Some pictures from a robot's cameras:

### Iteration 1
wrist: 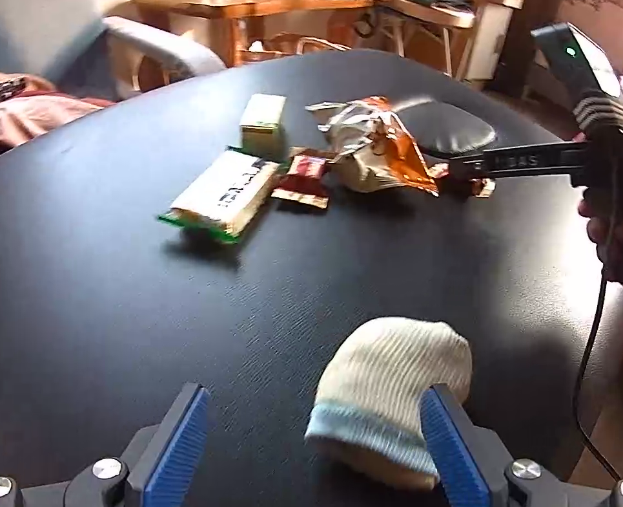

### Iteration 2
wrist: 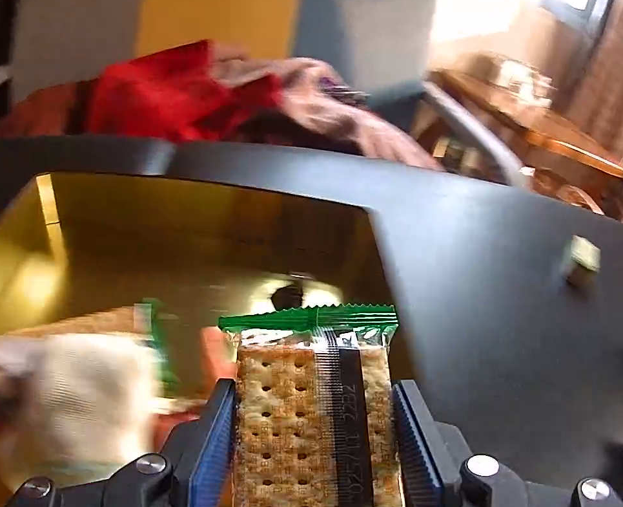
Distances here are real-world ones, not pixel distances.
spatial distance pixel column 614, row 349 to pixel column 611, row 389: 3 in.
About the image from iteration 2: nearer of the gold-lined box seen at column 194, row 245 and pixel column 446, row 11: The gold-lined box seen at column 194, row 245.
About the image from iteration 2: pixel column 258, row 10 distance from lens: 32 in.
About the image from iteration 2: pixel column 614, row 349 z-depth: 13 in.
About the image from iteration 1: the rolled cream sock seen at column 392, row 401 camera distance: 6 in.
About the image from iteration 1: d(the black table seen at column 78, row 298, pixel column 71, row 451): 4 in.
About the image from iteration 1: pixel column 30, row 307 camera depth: 8 in.
